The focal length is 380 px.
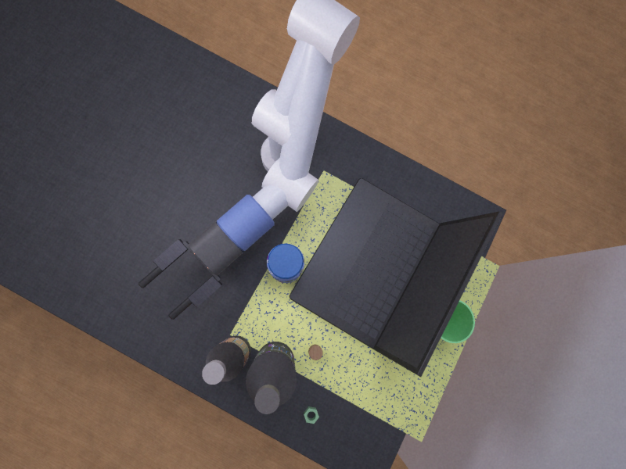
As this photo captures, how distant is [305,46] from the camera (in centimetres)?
54.2

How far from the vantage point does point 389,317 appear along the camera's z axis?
76.5cm

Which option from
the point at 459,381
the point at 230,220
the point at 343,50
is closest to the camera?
the point at 343,50

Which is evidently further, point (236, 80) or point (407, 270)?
point (236, 80)

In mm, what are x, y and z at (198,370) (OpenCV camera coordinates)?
(-225, 266, 735)

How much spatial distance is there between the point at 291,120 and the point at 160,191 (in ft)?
1.164

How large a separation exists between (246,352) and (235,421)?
0.757 metres

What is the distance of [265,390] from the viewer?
0.453 m

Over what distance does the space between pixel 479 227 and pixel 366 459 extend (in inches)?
19.31

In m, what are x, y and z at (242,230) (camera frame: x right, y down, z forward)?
(-0.121, -0.007, 0.647)

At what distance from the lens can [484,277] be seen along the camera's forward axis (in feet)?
2.641

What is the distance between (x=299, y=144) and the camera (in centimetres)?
62.1

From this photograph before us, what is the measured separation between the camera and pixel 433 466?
97.7cm

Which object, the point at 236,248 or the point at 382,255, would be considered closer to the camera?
the point at 236,248

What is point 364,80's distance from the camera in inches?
60.60

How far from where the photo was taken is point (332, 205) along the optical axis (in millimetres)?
810

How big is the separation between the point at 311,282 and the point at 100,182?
0.488 metres

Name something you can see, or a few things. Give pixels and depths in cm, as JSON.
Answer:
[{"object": "jar", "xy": [286, 263], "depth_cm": 66.6}, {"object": "laptop", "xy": [392, 273], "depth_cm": 78.0}, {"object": "bottle", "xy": [271, 377], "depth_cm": 51.4}]
